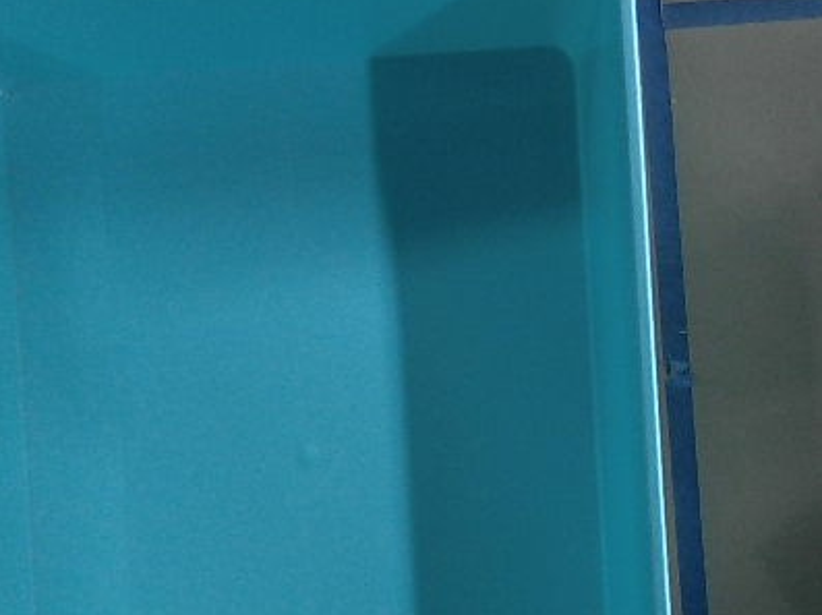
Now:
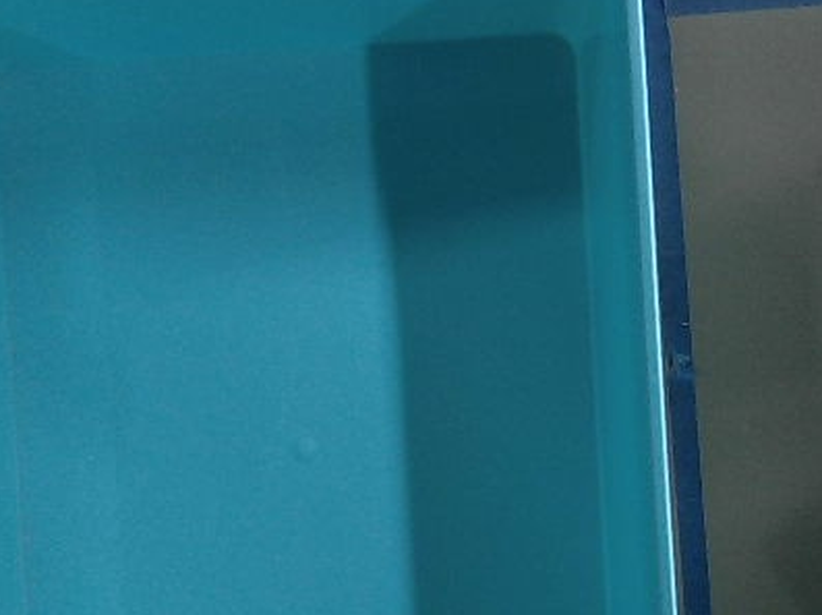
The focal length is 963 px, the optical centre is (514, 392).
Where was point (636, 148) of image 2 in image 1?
[631, 161]
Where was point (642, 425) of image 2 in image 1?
[638, 433]
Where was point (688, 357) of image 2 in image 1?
[686, 364]
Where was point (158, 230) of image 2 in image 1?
[164, 240]
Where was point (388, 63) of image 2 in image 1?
[390, 75]
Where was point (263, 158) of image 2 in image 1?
[268, 169]
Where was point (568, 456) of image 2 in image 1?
[567, 462]
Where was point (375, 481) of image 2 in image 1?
[377, 487]
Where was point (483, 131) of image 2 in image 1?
[483, 142]
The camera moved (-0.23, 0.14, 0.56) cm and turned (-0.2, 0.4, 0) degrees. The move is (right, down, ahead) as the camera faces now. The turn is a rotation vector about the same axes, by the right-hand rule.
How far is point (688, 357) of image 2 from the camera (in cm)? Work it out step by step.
In image 1: (686, 364)
Lens distortion: small
Corrected for the turn = (686, 364) rotated by (0.2, -0.4, 0) degrees = (679, 361)
Disparity in x = 679 - 688 = -9 px, too small to triangulate
Depth ~ 36.1 cm
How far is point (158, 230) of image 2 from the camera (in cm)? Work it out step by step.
In image 1: (164, 240)
Lens distortion: small
Corrected for the turn = (164, 240) rotated by (0.2, -0.4, 0) degrees = (156, 236)
Disparity in y = 236 - 230 = 6 px, too small to triangulate
Depth ~ 36.2 cm
